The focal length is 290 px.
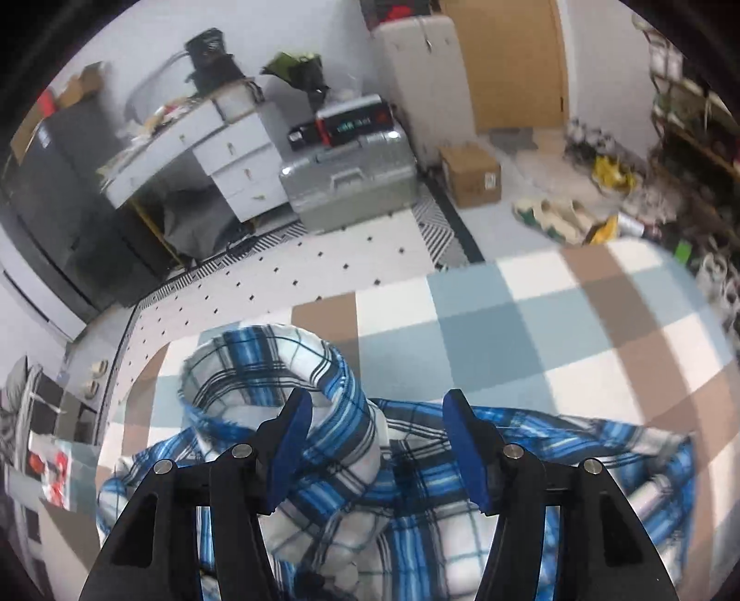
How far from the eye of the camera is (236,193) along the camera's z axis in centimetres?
105.4

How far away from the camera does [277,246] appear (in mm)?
1094

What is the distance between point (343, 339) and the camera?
0.210 metres

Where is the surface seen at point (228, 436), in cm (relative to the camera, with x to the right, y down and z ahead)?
(-7.1, 5.7, 11.6)

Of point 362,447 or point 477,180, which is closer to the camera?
point 362,447

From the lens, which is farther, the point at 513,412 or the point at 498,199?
the point at 498,199

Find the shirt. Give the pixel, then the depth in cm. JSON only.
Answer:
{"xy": [351, 485], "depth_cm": 11.1}

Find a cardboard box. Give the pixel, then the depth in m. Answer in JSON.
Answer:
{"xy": [471, 176], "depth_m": 0.834}

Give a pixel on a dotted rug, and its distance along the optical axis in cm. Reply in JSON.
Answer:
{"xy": [323, 267], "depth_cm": 92.6}

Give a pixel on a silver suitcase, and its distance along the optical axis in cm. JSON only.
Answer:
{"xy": [351, 185], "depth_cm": 90.6}

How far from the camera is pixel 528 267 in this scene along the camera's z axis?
0.201 meters

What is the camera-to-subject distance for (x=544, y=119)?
129.5 cm

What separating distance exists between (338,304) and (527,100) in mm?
1939

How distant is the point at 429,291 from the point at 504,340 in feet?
0.225

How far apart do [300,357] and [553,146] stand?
176.1 cm

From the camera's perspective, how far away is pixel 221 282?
3.543ft

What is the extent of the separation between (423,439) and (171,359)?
26.8 cm

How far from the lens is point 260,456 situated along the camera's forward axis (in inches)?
2.90

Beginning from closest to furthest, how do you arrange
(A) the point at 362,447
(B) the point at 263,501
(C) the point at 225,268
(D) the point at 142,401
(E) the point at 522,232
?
(B) the point at 263,501, (A) the point at 362,447, (D) the point at 142,401, (E) the point at 522,232, (C) the point at 225,268

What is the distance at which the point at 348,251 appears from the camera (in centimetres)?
94.2

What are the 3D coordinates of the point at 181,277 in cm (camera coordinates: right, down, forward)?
(-103.9, -22.0, 124.4)
